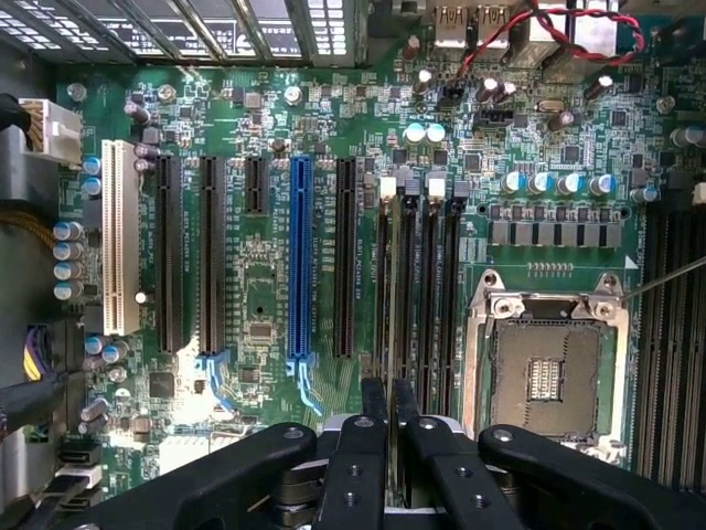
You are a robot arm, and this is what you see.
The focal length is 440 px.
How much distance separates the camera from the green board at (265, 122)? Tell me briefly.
201 mm from the camera.

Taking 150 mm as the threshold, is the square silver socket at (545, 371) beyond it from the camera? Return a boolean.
True

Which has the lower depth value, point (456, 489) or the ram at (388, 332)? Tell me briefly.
The closer one is point (456, 489).

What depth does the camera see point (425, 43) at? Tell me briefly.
It's 197 mm away.

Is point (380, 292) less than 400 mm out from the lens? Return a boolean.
True

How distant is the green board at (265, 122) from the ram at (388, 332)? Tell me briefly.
114 mm

